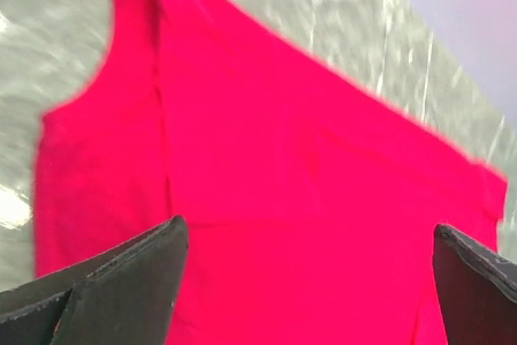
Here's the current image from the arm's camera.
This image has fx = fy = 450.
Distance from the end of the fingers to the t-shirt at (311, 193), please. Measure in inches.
13.9
